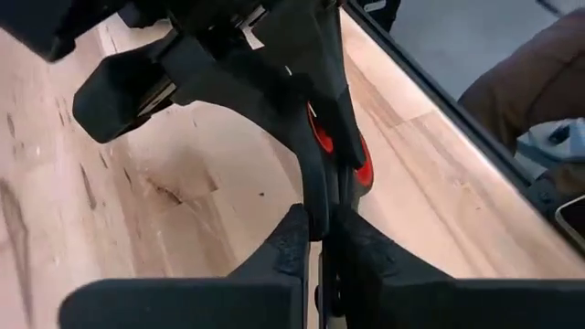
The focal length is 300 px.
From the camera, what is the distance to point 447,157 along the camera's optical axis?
21.5cm

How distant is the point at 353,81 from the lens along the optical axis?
249mm

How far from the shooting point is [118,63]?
125mm

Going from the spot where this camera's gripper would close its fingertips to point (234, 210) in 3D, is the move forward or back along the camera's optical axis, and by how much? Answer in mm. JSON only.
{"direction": "forward", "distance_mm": 73}

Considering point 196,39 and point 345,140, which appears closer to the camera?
point 196,39

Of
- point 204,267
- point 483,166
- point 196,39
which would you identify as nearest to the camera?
point 196,39

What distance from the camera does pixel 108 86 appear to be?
0.410ft

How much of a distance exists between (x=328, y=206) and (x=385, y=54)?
0.709ft

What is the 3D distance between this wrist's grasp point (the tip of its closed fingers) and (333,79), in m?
0.055

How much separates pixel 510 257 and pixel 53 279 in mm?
261

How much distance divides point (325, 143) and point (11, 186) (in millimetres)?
196

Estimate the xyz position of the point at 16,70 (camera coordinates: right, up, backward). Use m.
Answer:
(-0.216, 0.075, -0.228)

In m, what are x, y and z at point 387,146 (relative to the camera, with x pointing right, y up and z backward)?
(0.067, 0.015, -0.216)

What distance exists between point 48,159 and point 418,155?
0.251 m

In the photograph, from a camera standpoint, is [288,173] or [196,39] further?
[288,173]

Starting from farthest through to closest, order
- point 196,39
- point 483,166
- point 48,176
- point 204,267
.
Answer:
point 483,166 > point 48,176 > point 204,267 > point 196,39

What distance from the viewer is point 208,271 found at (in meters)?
0.163

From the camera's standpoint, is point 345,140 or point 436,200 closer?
point 345,140

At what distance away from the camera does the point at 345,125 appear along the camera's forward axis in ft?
0.417

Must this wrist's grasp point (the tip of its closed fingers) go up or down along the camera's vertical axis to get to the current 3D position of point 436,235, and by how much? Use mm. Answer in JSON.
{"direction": "down", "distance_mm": 23}

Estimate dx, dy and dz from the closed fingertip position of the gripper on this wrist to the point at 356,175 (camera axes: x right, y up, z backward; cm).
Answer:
(1.9, 1.5, -3.0)

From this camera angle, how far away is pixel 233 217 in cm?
18.0

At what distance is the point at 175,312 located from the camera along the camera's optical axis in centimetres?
3.5

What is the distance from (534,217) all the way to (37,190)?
1.039 ft

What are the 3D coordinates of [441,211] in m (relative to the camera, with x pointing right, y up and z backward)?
(0.095, -0.029, -0.192)

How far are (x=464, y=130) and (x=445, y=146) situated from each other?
0.026 metres

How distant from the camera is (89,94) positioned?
0.425 ft
